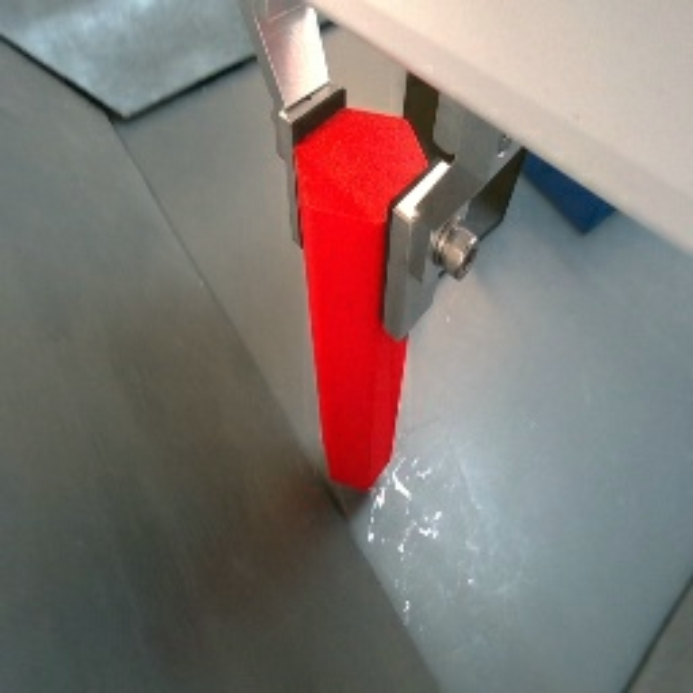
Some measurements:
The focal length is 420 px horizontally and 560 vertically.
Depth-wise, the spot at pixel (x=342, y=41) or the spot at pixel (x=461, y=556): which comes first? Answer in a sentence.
The nearer one is the spot at pixel (x=461, y=556).

